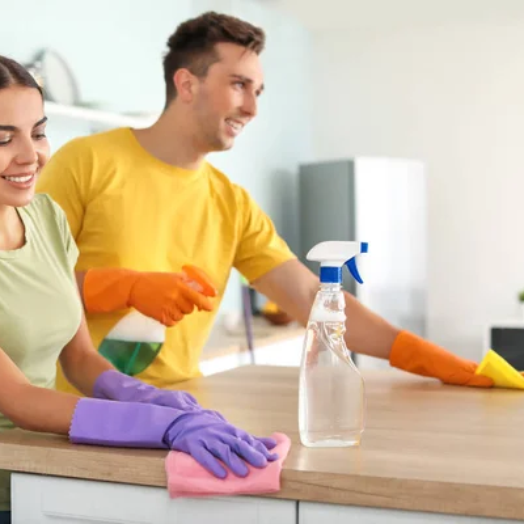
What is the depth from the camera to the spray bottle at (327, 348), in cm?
129.4
